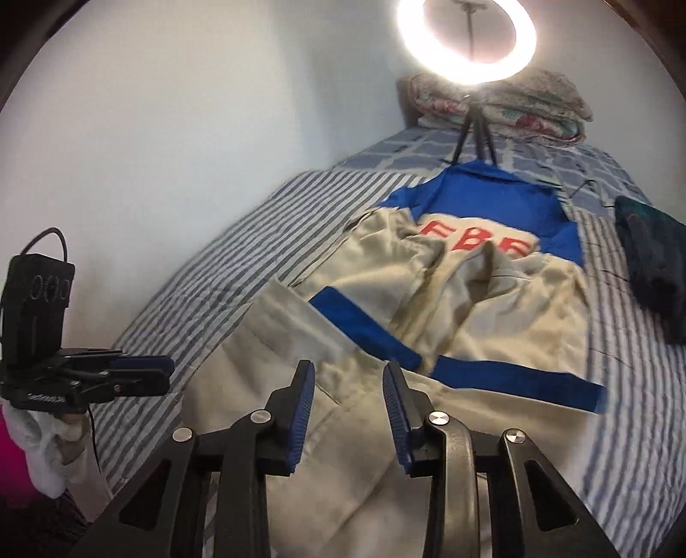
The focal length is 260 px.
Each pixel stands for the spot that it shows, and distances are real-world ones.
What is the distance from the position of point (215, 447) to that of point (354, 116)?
876mm

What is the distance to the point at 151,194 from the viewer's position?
378 mm

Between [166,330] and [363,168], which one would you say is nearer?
[166,330]

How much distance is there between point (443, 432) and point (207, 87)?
63.8 cm

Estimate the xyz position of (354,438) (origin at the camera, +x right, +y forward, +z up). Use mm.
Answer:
(8, 162, -99)

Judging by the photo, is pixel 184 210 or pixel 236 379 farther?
pixel 184 210

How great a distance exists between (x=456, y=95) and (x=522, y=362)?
1022 millimetres

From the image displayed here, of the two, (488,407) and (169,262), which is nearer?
(488,407)

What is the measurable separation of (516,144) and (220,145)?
0.895m

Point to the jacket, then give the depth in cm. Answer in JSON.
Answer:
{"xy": [494, 310], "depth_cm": 21.5}

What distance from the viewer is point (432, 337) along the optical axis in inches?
8.45

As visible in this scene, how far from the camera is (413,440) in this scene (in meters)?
0.069

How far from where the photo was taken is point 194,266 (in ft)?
1.323

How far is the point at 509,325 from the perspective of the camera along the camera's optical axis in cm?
20.2

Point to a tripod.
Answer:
[468,38]

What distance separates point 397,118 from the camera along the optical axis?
861 millimetres

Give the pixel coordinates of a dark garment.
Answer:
(647, 256)

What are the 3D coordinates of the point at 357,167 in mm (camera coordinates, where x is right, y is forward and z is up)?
(37, 607, 318)

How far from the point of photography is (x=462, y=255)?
24.4 cm

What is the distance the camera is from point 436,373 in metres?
0.181
